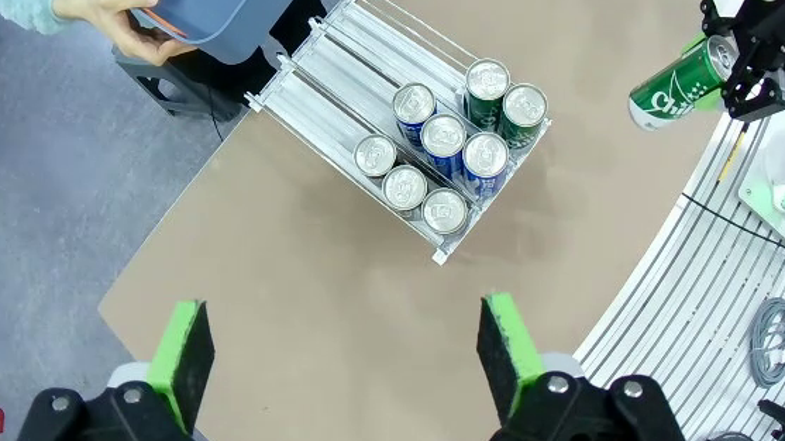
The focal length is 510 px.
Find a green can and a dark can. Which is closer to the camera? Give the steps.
Green can: pixel (668, 96), depth ≈ 41.8 cm
Dark can: pixel (415, 99), depth ≈ 55.8 cm
Comparison: 41.8 < 55.8
Answer: green can
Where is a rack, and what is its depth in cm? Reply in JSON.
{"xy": [330, 95], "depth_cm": 75.9}
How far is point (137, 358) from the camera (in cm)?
72.4
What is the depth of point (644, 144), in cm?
63.6
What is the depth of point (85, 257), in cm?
178.1
